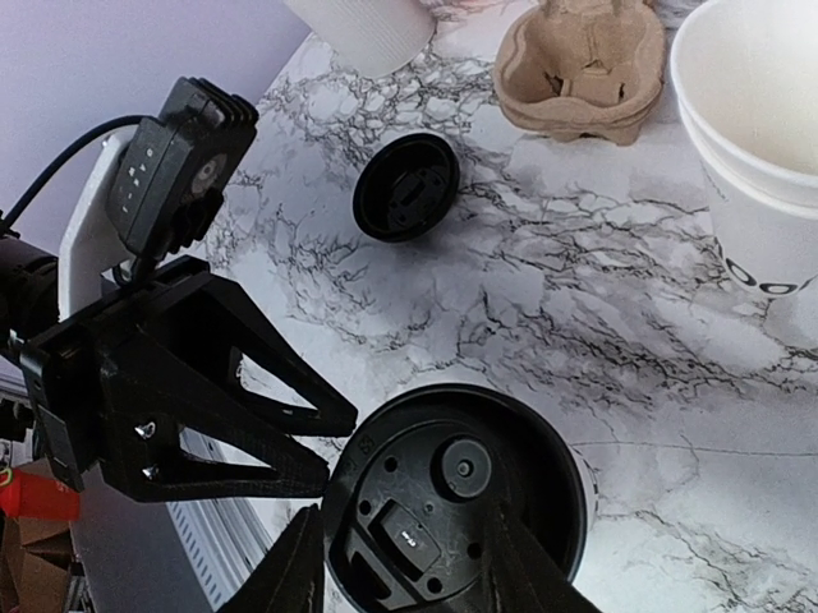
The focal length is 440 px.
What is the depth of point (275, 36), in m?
0.610
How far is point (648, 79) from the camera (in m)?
0.187
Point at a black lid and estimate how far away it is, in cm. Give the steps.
Location: (407, 185)
Opposite edges: (364, 231), (449, 146)
Span in the image = √((449 - 364)² + (231 - 146)²) = 120 px
Physical span ≈ 8.9 cm
Depth = focal length × physical span / span in the image = 440 × 8.9 / 120 = 32.6 cm
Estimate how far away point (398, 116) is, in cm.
38.6
